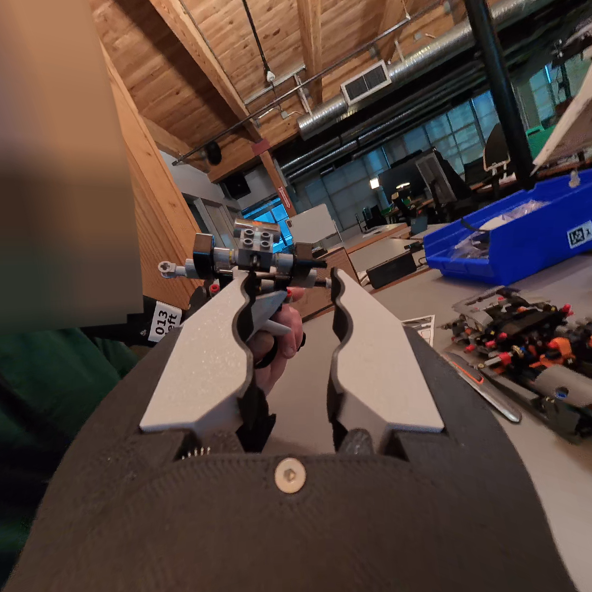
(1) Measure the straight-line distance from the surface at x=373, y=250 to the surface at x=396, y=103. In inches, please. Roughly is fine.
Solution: That's roughly 203 in.
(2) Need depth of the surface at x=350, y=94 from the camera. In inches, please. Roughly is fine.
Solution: Maybe 159 in.
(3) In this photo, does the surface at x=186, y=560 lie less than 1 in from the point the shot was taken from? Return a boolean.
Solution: false
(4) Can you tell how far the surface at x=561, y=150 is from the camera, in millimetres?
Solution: Estimated at 320 mm.
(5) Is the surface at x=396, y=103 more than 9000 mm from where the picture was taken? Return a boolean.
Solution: false
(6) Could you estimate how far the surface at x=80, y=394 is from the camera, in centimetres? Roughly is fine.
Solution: Its depth is about 27 cm.
